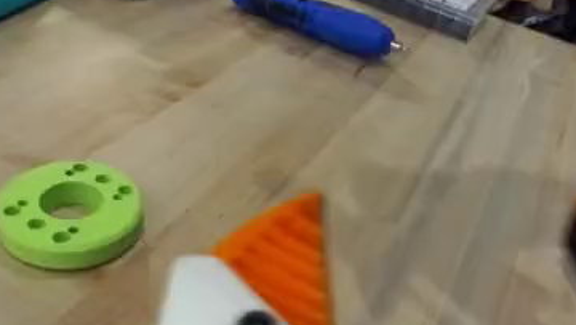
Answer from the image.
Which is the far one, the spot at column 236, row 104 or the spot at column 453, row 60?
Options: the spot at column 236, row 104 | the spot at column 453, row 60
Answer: the spot at column 453, row 60
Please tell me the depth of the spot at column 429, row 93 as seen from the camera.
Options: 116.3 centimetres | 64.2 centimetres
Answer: 64.2 centimetres
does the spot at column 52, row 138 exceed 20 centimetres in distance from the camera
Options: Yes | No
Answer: Yes
